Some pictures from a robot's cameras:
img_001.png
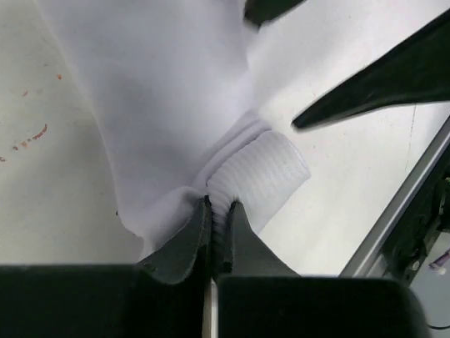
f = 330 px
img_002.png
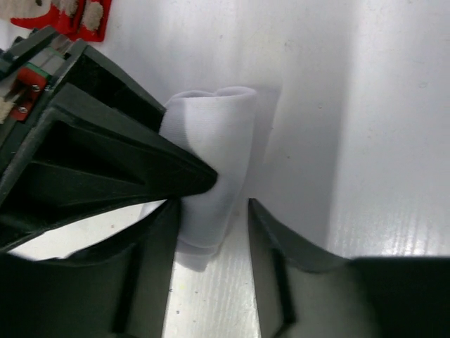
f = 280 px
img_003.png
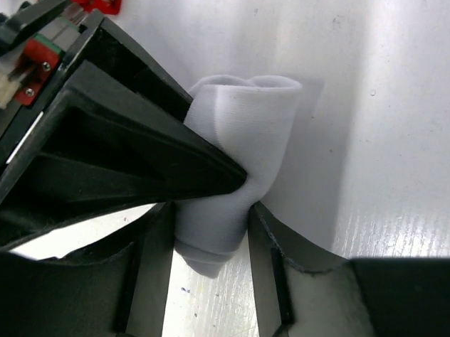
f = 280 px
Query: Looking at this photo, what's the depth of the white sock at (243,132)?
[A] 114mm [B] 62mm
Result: [A]
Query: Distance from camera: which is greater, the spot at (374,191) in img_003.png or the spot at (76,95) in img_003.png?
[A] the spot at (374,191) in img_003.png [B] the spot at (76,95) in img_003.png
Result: [A]
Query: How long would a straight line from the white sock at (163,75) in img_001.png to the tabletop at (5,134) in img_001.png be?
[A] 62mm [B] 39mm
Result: [A]
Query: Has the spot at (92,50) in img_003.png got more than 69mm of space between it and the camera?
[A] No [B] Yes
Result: [B]
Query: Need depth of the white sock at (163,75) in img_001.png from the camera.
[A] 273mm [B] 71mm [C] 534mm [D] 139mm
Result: [D]
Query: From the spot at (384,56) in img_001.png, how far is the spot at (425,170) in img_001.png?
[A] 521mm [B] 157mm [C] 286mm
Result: [C]
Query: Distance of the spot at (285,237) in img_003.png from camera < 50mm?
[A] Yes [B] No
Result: [B]
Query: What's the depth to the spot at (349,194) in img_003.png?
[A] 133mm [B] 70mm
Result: [A]
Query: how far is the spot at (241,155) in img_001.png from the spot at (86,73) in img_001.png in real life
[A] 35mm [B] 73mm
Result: [B]
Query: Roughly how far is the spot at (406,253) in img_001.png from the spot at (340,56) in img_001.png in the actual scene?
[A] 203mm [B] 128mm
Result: [A]
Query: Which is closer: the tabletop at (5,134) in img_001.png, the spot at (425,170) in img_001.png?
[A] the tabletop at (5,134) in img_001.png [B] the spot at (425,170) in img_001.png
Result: [A]
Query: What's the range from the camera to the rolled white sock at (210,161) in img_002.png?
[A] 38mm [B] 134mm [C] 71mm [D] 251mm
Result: [B]
